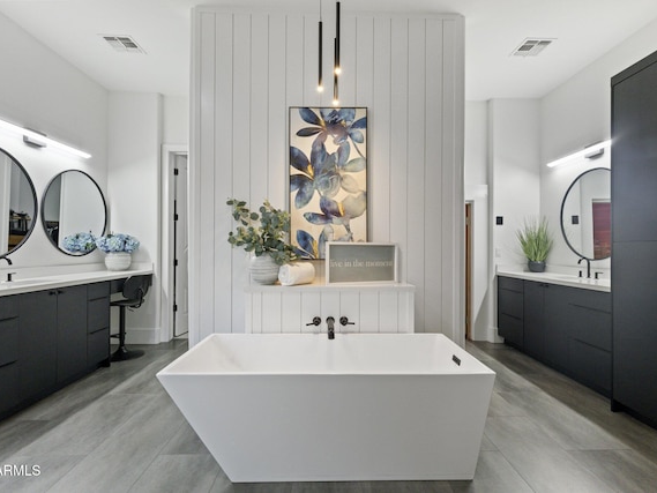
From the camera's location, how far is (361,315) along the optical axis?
243 cm

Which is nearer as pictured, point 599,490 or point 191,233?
point 599,490

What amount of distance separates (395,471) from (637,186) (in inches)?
91.0

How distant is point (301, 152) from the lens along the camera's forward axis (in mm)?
2757

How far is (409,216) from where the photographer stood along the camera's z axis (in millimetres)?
2806

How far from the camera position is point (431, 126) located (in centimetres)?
281

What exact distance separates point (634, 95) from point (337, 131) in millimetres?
1984

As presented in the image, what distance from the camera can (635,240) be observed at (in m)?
2.34

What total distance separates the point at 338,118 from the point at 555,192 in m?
2.77

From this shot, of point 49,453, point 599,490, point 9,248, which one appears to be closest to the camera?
point 599,490

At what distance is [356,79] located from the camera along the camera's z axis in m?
2.80

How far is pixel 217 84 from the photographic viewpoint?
2743mm

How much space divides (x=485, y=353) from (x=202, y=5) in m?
4.16

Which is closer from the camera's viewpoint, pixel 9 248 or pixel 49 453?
pixel 49 453

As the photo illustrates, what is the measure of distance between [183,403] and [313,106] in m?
2.21

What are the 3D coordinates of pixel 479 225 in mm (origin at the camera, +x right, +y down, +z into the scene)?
(1821, -252, 4325)

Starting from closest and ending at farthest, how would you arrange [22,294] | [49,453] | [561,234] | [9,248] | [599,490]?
1. [599,490]
2. [49,453]
3. [22,294]
4. [9,248]
5. [561,234]

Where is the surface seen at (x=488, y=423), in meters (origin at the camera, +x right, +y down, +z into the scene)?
(1.05, 1.16, 2.36)

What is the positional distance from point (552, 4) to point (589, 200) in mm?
1883

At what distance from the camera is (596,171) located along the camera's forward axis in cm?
353

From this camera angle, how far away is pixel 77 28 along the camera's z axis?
9.85ft

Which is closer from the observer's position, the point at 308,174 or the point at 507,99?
the point at 308,174

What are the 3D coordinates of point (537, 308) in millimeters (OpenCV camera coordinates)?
(2070, 616, 3561)
